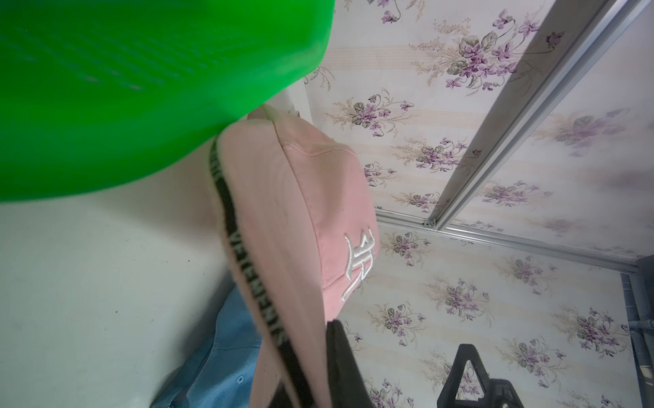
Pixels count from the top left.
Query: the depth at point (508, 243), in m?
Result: 0.772 m from the camera.
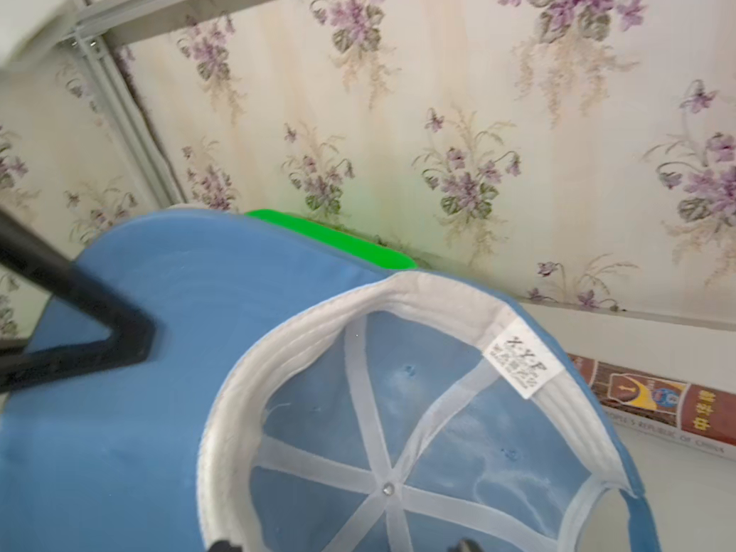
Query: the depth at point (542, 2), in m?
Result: 0.435 m from the camera.
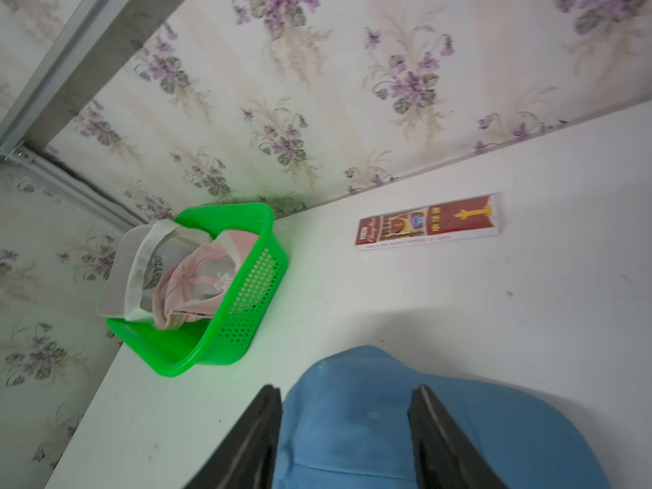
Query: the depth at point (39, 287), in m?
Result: 0.627 m from the camera.
